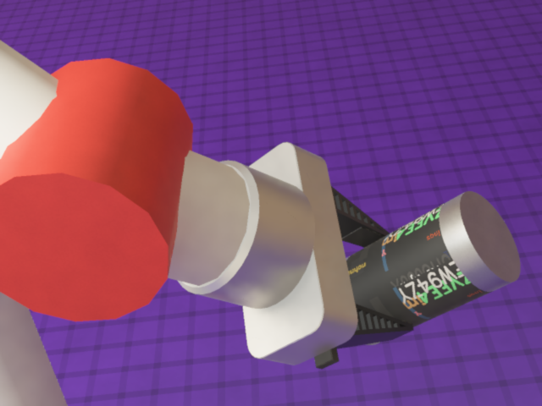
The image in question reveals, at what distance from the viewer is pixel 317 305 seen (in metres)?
0.396

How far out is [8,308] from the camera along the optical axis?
51.5cm

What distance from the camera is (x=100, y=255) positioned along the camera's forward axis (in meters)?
0.325

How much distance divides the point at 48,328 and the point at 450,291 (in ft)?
2.284

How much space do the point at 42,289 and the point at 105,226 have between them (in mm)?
50

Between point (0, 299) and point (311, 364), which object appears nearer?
point (0, 299)

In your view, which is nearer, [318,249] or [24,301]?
[24,301]

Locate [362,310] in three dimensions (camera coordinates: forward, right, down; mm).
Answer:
(446, 53, 63)

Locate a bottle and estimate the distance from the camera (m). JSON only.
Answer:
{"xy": [436, 261], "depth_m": 0.451}

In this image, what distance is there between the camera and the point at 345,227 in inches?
19.47

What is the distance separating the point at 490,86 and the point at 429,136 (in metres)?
0.186

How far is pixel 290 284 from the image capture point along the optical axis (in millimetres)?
404

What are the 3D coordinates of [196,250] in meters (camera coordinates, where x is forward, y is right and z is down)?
(0.367, -0.036, 0.023)

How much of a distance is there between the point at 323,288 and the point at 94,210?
140 millimetres

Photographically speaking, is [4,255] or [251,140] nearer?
[4,255]

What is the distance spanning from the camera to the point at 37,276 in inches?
13.14

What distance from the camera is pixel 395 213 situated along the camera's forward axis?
1.113 meters

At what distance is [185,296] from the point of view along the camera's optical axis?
1.031 m
